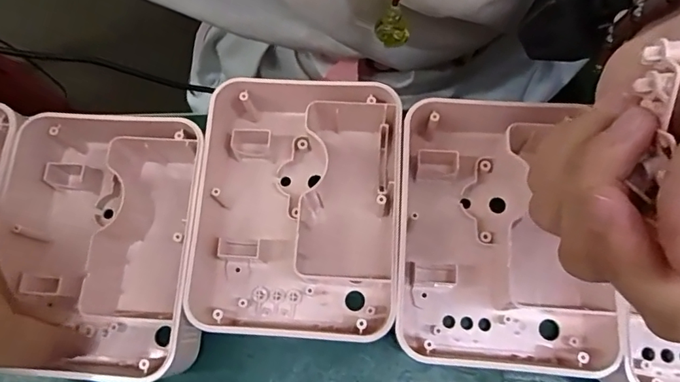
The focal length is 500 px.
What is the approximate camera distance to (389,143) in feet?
0.91

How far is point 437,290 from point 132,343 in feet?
0.53

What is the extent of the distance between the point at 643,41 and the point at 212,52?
1.155 ft

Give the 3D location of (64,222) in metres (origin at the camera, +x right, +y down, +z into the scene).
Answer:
(-0.155, 0.017, 0.280)

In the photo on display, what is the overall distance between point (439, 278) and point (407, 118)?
0.276 feet

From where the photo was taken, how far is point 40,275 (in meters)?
0.27

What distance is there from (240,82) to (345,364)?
0.16 m

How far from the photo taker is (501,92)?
0.40m

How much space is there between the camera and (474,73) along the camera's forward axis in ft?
1.26

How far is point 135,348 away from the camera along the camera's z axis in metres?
0.26

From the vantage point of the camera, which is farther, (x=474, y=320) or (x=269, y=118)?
(x=269, y=118)

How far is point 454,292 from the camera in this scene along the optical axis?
0.852ft

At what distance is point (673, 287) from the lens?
114 millimetres

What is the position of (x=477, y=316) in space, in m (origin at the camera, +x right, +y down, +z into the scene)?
(0.071, 0.065, 0.256)

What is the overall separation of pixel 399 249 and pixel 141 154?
15.9 centimetres

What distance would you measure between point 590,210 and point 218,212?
0.647 ft

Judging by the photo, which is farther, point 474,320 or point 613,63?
point 474,320

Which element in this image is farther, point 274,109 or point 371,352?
point 274,109

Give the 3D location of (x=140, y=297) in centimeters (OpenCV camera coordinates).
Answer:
(-10.7, 5.7, 26.7)

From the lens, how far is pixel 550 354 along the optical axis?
0.25 m

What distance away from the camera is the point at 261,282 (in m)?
0.27
